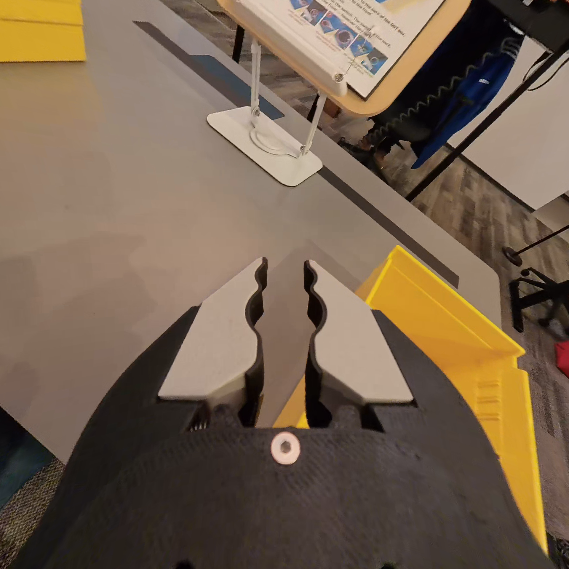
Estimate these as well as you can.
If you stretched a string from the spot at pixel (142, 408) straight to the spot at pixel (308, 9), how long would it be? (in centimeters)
Estimated: 53 centimeters.

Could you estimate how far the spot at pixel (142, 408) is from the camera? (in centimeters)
It's roughly 6 centimeters from the lens.

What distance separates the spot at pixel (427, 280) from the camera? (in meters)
It's roughly 0.32 meters from the lens.

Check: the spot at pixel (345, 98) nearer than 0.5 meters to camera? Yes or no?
Yes

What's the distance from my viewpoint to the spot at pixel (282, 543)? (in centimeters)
About 4 centimeters from the camera.

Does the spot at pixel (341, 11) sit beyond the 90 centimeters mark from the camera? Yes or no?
No

